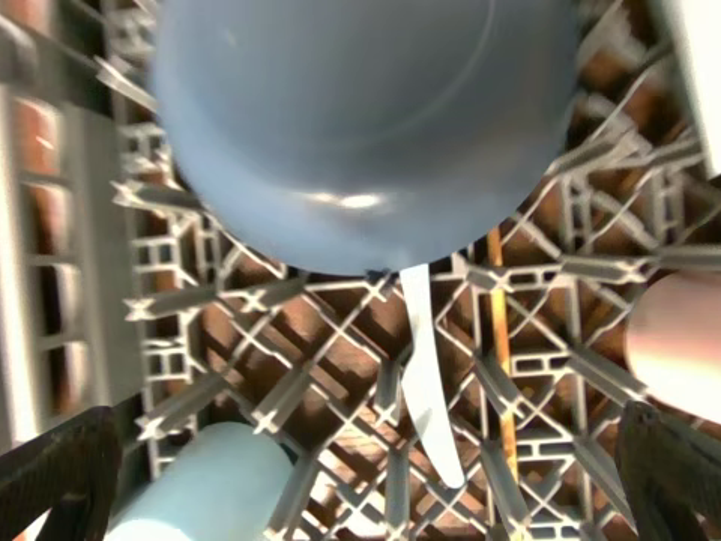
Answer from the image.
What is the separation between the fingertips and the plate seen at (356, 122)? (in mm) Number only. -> 128
